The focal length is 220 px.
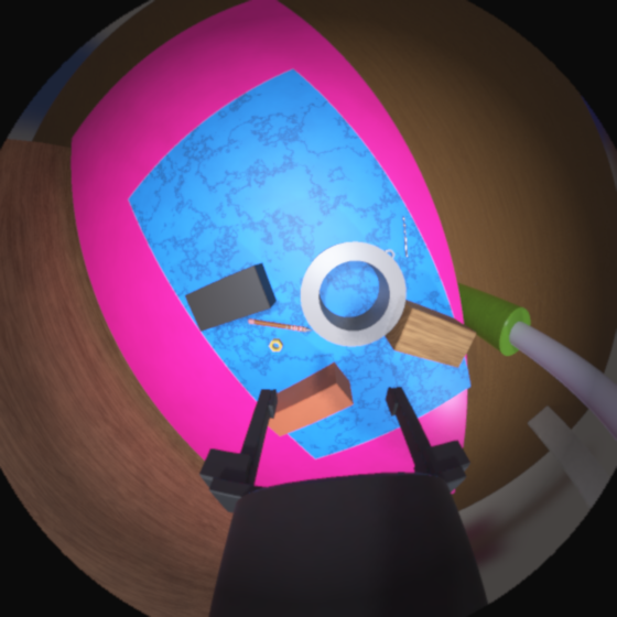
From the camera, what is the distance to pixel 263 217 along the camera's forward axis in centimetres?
24.6

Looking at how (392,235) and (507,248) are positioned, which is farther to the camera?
(507,248)

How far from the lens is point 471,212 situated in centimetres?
76.3

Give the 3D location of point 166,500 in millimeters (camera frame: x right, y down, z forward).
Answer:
(-321, 435, 270)

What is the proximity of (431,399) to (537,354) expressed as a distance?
7.77 inches

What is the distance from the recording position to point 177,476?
34.2cm

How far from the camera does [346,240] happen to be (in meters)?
0.248

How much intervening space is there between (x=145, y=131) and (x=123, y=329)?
37.4cm

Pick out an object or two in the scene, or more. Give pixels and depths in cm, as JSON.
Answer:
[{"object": "block", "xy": [430, 335], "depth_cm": 21.3}, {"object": "pen", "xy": [279, 325], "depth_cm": 27.8}, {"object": "box", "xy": [231, 298], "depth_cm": 24.0}]

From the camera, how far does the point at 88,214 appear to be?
0.813 feet

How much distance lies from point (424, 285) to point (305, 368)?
0.202 meters

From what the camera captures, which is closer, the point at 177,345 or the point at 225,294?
the point at 225,294

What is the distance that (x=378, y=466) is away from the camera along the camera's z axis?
372 mm

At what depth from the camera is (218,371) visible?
31.7cm

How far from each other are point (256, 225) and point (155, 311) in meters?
0.221

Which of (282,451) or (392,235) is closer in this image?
(392,235)

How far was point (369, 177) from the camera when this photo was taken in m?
0.223

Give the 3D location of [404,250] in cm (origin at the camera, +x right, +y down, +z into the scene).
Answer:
(12.1, -7.3, 24.6)
